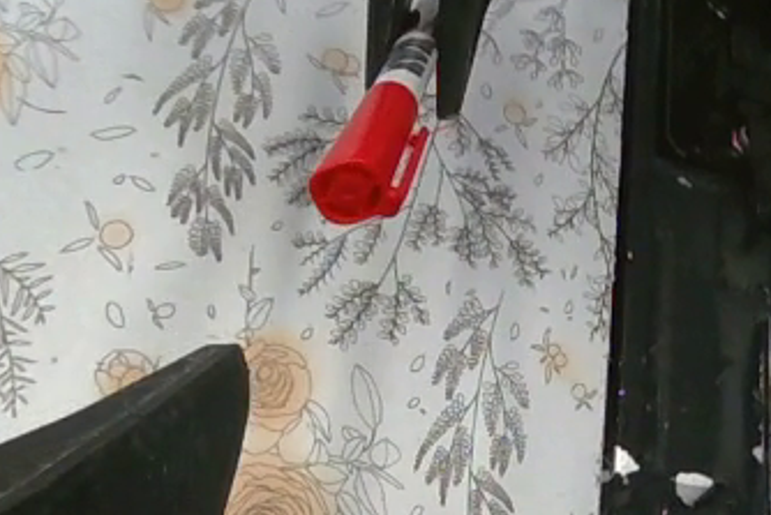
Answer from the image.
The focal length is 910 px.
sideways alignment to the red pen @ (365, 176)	2.3 cm left
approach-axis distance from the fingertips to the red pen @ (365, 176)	1.9 cm
